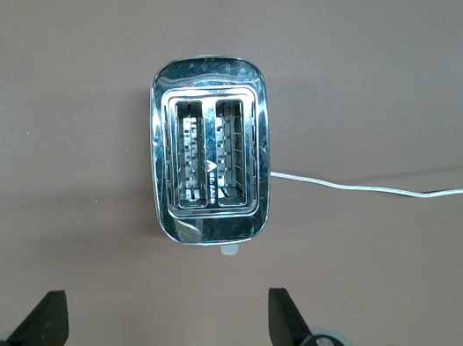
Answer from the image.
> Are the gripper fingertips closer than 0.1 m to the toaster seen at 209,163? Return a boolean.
False
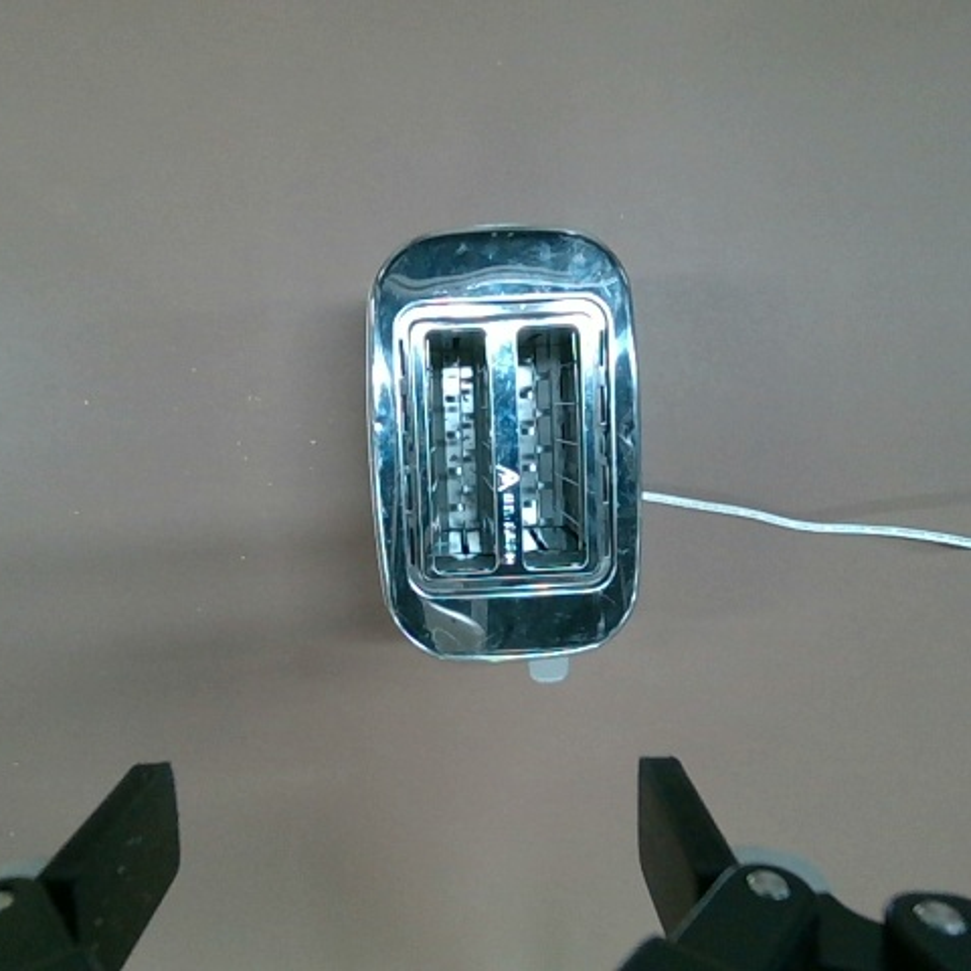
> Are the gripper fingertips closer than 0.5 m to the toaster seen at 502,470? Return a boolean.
True
